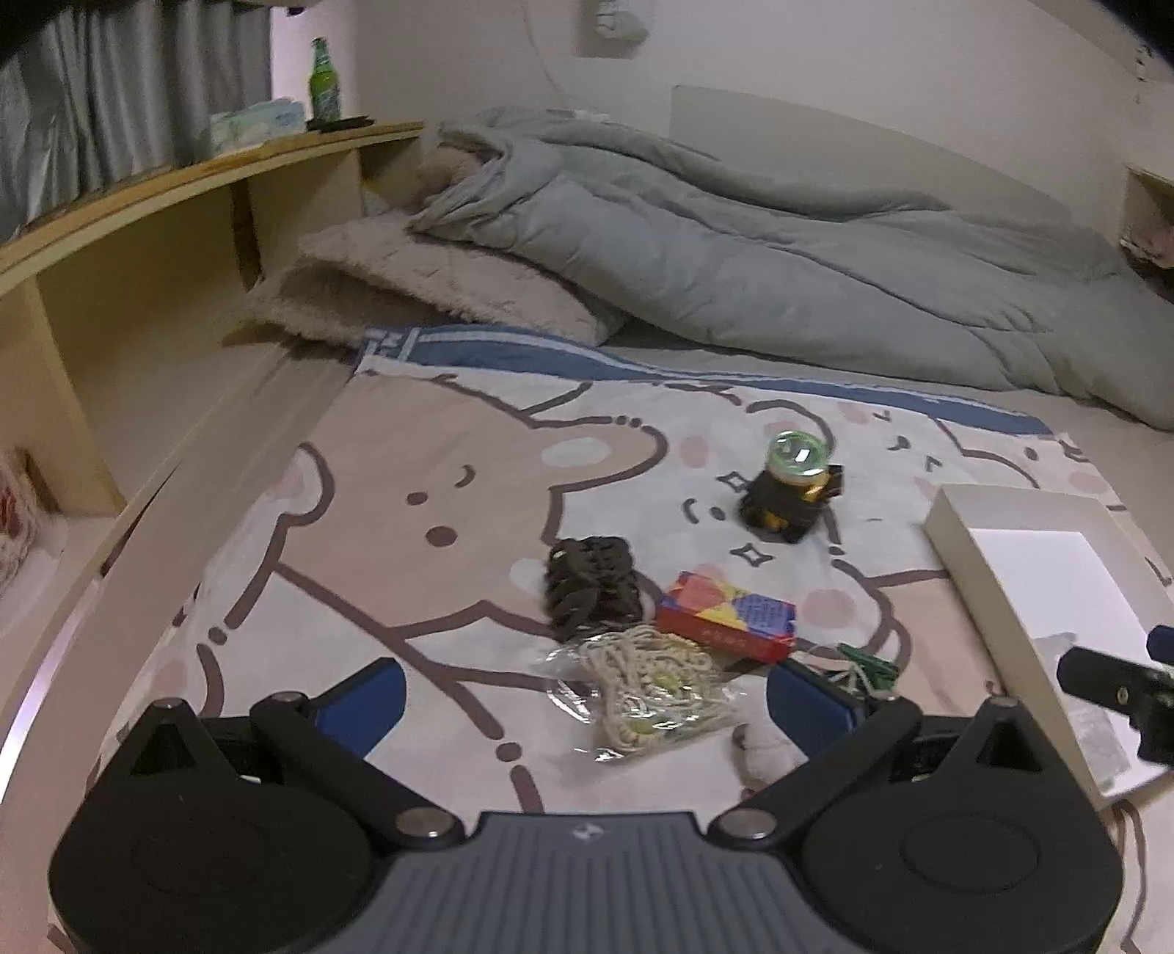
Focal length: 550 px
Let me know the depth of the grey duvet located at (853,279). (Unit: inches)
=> Its depth is about 27.9 inches.
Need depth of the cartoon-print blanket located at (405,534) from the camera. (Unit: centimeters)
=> 41.2 centimeters, roughly.
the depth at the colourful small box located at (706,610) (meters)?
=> 0.346 meters.
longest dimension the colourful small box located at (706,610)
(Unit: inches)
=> It measures roughly 3.6 inches.
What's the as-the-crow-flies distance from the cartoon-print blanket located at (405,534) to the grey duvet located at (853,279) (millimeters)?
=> Somewhere around 742 millimeters.
